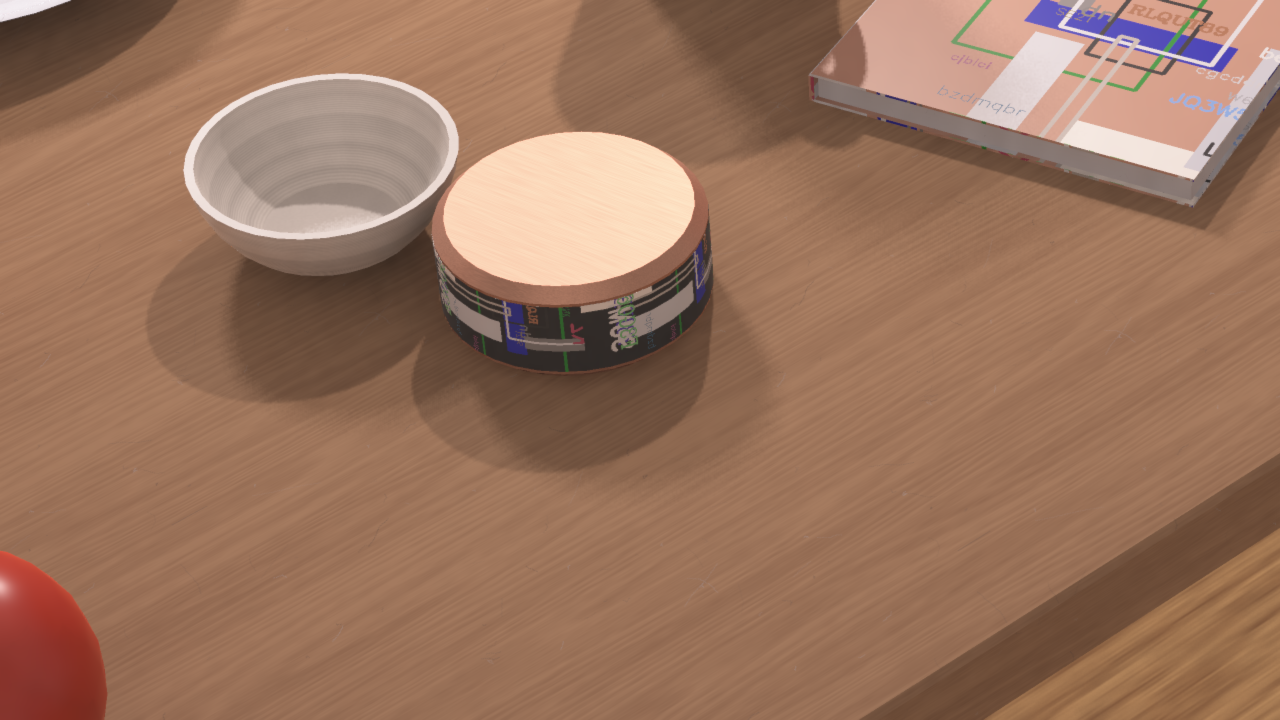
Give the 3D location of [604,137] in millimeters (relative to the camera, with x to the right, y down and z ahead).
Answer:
(-11, -70, 1108)

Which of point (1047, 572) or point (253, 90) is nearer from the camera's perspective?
point (1047, 572)

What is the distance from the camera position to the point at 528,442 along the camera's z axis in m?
1.053

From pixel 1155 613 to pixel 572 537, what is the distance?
0.969m

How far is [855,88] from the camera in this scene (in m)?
1.161

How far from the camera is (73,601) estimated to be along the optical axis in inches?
36.89

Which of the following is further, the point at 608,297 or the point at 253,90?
the point at 253,90

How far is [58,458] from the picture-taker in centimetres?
106.3

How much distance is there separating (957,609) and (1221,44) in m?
0.269

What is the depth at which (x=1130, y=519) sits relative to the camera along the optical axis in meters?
1.009

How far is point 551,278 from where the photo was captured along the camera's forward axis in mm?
1056

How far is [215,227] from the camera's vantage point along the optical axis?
1.101 meters

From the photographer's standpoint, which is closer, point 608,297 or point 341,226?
point 608,297

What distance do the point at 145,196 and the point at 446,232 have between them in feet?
0.438

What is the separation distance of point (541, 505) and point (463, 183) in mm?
119

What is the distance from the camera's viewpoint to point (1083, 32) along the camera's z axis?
1.175 meters

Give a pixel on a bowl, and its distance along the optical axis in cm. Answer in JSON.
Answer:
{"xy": [323, 171], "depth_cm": 115.3}

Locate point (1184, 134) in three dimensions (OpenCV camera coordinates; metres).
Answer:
(0.173, -0.072, 1.128)
